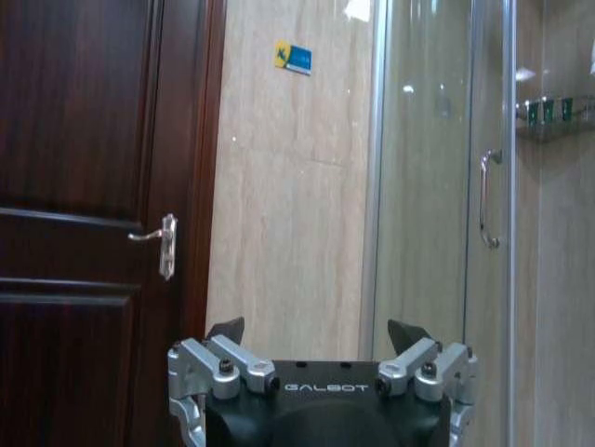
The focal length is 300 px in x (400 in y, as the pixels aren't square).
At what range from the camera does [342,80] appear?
1.05m

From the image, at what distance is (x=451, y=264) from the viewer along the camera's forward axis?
0.74 metres

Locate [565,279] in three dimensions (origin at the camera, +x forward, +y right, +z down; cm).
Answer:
(122.1, 107.4, 16.1)

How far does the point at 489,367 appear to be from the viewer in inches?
25.43

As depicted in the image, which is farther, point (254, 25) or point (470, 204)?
point (254, 25)

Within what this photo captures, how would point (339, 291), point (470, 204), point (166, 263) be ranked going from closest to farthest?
point (470, 204)
point (166, 263)
point (339, 291)

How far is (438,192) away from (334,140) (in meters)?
0.37

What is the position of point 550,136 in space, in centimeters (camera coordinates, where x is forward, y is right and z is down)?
(130.5, 108.3, -29.4)

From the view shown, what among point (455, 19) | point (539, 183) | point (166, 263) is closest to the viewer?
point (455, 19)

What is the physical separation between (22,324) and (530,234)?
1.85 metres

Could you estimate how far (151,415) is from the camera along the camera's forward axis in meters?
0.92

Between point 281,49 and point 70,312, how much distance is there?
2.847 ft

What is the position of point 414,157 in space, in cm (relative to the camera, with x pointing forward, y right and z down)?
(96.1, 35.8, -16.5)

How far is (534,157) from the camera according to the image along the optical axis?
4.425 ft

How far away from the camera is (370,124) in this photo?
42.33 inches

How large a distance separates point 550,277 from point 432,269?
0.84m

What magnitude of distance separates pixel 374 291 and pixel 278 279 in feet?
1.07

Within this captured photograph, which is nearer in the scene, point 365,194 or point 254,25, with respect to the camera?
point 254,25

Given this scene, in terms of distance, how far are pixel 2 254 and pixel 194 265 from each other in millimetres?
509

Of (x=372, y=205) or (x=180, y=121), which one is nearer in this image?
(x=180, y=121)

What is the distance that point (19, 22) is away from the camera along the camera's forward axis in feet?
2.75

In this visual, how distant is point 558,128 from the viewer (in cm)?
126.4

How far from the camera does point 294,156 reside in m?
0.99
